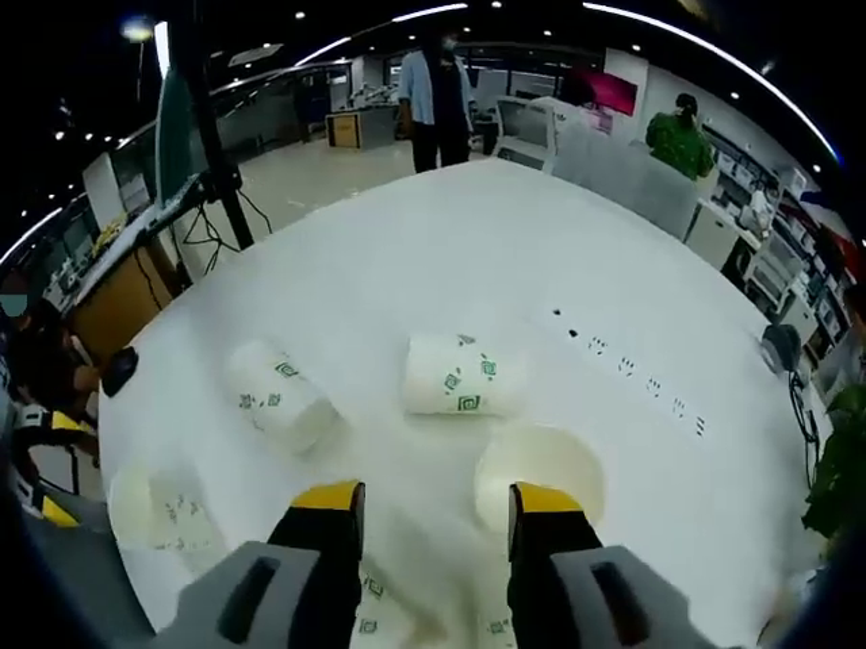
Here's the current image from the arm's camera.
What depth would a depth sensor at the camera report for the paper cup at (458, 375)? Report lengths in centimeters. No need to be exact.
Approx. 19 centimetres
I'd like to know the width of the paper cup at (458, 375). Report lengths in centimeters. No need to be exact.
Approx. 6 centimetres
